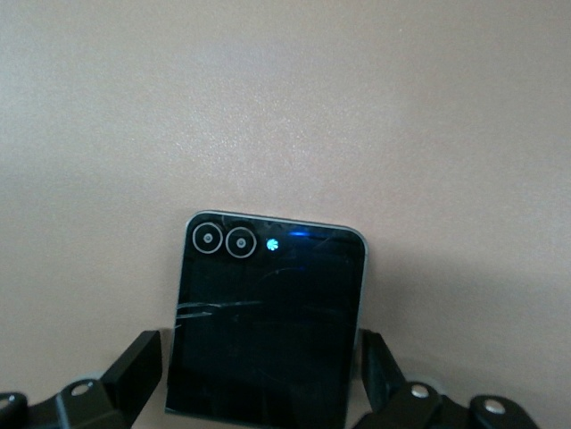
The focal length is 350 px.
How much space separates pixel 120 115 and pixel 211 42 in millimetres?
52

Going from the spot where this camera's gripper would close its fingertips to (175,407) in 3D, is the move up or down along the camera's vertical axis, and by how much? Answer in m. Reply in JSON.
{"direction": "down", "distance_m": 0.020}

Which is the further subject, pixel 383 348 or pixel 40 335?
pixel 40 335

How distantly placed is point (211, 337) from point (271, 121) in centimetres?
9.4

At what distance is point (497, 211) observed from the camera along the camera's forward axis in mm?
142

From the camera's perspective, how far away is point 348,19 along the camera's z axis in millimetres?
147

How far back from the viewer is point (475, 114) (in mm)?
142

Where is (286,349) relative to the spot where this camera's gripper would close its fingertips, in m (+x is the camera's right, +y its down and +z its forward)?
(0.010, -0.006, -0.025)

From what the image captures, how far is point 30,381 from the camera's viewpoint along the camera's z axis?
0.520 ft

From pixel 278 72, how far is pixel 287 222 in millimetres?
65

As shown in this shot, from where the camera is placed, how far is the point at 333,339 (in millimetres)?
137

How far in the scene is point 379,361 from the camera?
4.91 inches

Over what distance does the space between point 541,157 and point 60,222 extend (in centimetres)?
21.1

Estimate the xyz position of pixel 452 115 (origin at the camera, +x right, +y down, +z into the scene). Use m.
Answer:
(0.069, -0.042, 0.143)

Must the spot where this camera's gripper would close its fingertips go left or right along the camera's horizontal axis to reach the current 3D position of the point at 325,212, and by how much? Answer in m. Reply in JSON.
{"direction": "right", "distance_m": 0.027}

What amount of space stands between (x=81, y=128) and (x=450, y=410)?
18.2cm

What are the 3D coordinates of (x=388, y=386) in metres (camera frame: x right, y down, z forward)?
(0.034, 0.057, 0.114)

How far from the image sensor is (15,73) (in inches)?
6.26

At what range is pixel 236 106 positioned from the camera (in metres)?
0.150

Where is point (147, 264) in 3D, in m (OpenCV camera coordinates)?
(-0.063, 0.022, 0.154)

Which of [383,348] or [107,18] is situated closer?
[383,348]

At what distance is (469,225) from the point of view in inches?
5.61

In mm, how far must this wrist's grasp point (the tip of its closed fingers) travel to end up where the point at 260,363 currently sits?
25

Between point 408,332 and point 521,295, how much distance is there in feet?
0.159
